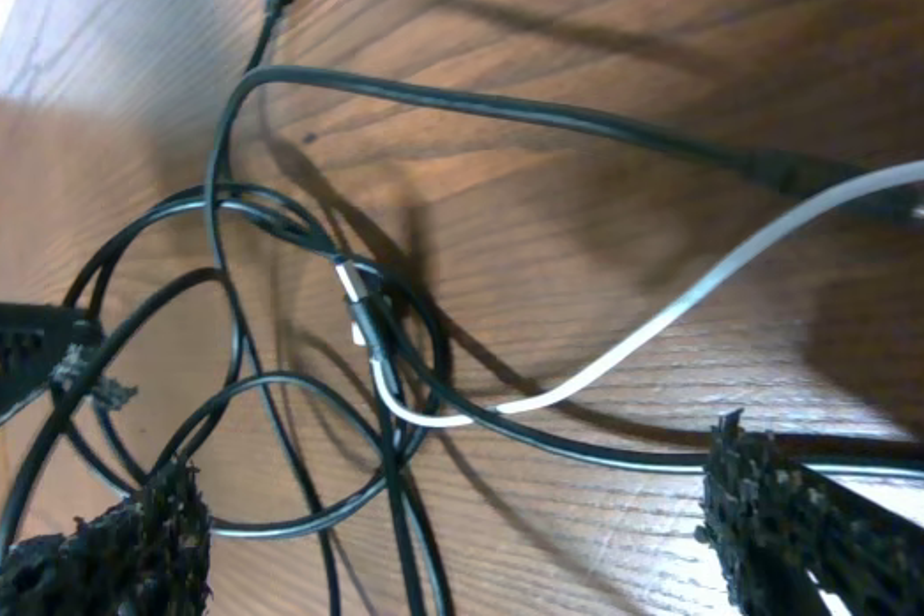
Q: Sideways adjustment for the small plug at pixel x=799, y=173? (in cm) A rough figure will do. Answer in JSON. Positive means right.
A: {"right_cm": 7}
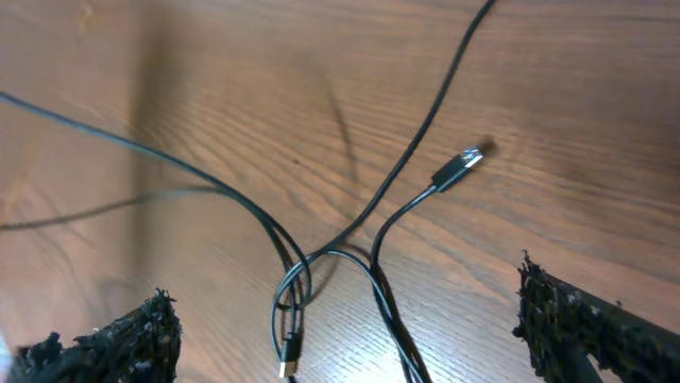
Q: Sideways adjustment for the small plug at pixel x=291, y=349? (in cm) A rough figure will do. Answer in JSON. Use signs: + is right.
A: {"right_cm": -4}
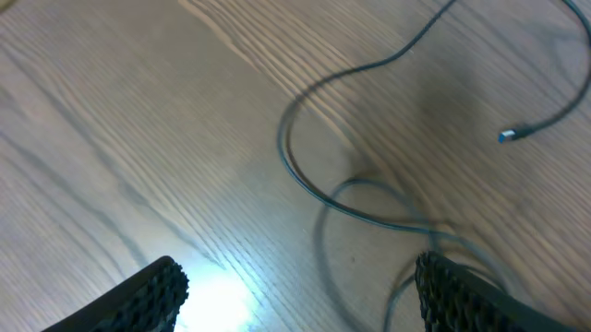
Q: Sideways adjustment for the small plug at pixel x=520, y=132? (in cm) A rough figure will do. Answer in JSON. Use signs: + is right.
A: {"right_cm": 24}
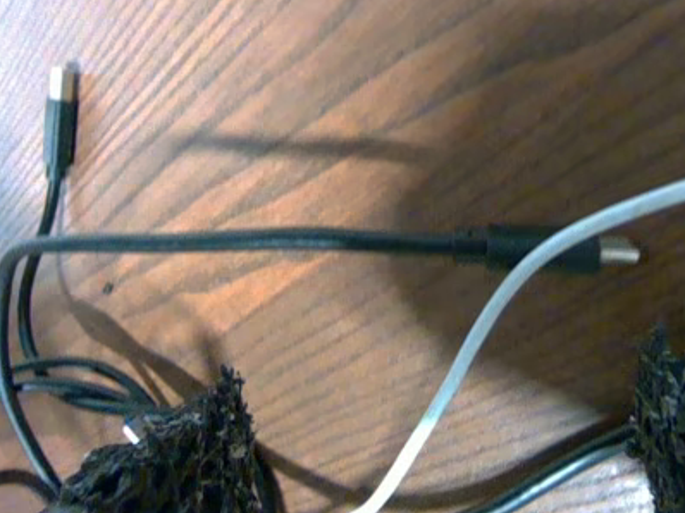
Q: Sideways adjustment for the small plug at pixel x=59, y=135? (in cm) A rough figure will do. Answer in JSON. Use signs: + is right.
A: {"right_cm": -15}
